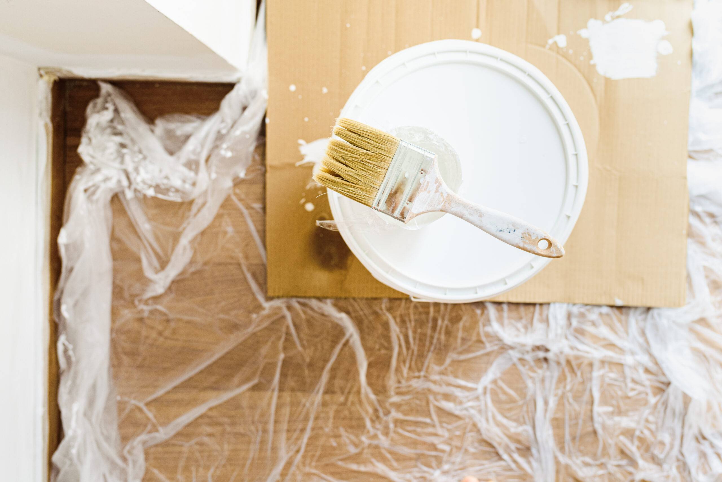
[request] Give me the direct distance from the brush bristles @ (356,160) to the wooden brush handle @ (503,227).
Options: 4.9 cm | 2.9 cm | 14.3 cm | 8.4 cm
[reply] 14.3 cm
[request] Check which of the paint brush and the white paint bucket @ (493,165) is farther from the camera.
Options: the paint brush | the white paint bucket
[reply] the white paint bucket
[request] If I'm looking through this camera, how far away is the brush bristles?
Options: 82.7 cm | 47.6 cm
[reply] 47.6 cm
[request] Guess how far the wooden brush handle is from the lens.
Options: 97.7 cm | 45.6 cm | 21.3 cm
[reply] 45.6 cm
[request] distance camera point (495,161)
Options: 36.4 cm | 25.0 cm | 52.9 cm
[reply] 52.9 cm
[request] Say the depth of the metal ferrule.
Options: 93.0 cm | 380.1 cm | 46.0 cm | 188.1 cm
[reply] 46.0 cm
